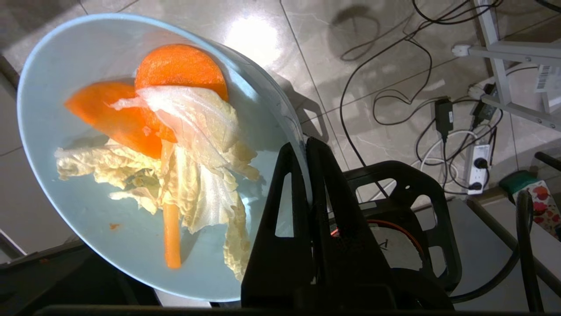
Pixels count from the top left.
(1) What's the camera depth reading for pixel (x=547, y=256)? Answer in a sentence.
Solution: Its depth is about 846 mm.
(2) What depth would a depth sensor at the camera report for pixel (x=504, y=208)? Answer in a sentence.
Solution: The camera is 1064 mm from pixel (x=504, y=208).
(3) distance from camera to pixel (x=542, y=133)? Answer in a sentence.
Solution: The depth is 1046 mm.
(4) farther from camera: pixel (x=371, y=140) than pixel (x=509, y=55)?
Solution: yes
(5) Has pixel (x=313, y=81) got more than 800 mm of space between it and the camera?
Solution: yes
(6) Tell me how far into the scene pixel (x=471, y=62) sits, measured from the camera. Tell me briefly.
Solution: Around 941 mm.
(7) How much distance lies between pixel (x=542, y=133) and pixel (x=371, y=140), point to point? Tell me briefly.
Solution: Close to 631 mm.
